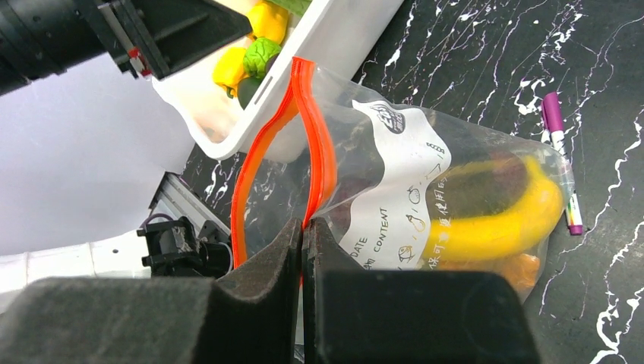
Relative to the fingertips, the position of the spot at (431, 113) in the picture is higher.
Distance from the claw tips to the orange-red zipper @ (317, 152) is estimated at 33 millimetres.
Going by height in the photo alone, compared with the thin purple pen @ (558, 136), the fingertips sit lower.
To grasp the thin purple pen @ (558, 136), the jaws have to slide right.
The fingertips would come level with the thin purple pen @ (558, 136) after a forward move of 151 millimetres.
